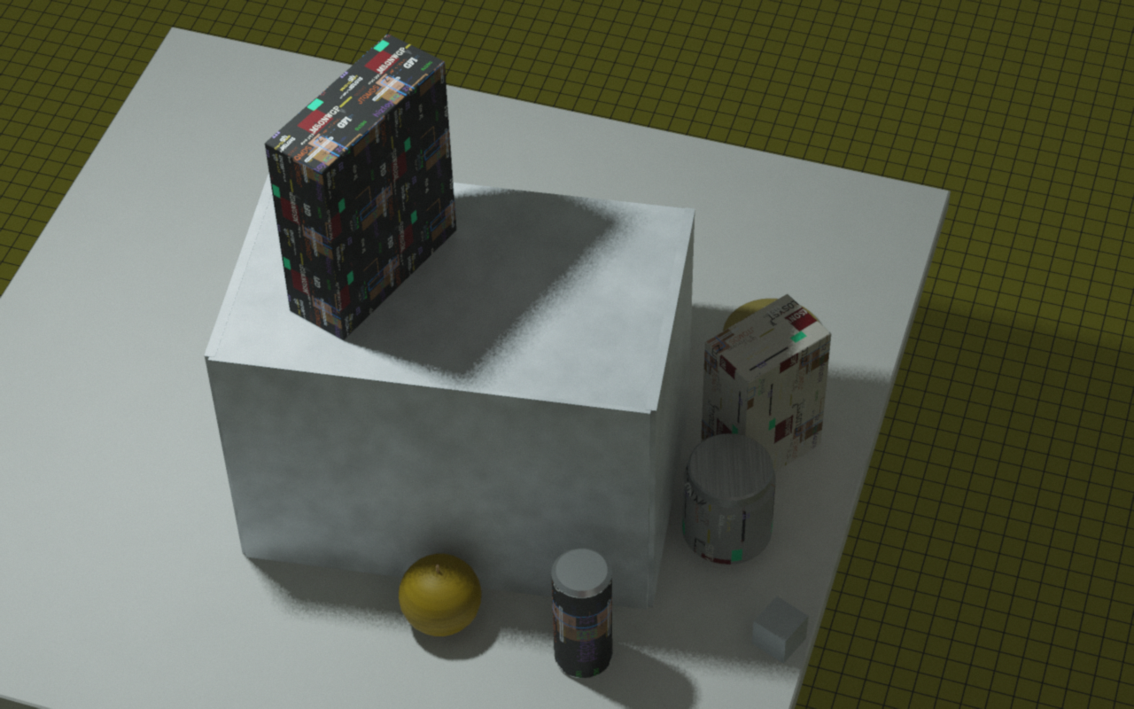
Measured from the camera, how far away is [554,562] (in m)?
2.254

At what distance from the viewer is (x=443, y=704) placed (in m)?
2.221

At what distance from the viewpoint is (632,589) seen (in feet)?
7.431

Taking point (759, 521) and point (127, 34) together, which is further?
point (127, 34)

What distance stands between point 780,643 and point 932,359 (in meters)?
1.147

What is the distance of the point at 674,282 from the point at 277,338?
0.349 m

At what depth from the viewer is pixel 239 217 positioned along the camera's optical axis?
8.612ft

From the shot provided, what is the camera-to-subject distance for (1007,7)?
12.350 feet

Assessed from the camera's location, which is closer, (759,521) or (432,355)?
(432,355)

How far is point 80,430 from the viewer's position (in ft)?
7.994

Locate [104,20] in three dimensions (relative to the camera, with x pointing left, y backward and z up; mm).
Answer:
(707, -3777, 510)

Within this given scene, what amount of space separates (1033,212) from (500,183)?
110.2cm

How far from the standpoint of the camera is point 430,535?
7.400 ft

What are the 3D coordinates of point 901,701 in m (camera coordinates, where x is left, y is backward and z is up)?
(-0.399, -2.951, -0.414)

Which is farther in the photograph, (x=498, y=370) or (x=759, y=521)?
(x=759, y=521)

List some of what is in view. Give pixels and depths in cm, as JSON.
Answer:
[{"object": "can", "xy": [582, 612], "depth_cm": 215.4}]

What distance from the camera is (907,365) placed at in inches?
129.79

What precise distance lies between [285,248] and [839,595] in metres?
1.190
